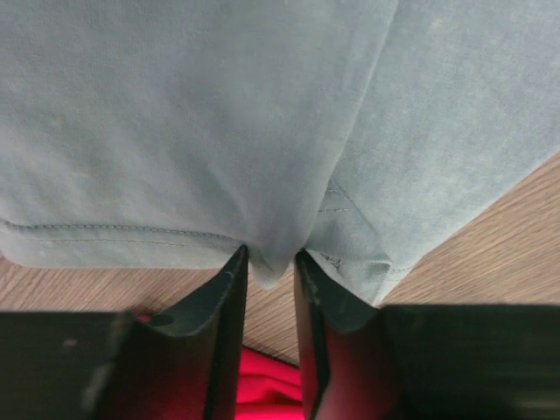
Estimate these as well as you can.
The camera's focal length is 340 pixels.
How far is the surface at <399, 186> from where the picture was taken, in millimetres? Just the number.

114

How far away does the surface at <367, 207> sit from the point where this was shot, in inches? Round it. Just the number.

5

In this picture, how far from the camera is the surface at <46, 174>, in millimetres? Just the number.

115

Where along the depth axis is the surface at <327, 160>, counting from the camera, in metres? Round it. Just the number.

0.11

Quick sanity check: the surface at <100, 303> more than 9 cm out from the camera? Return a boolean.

True

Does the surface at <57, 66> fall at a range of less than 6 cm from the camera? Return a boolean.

False

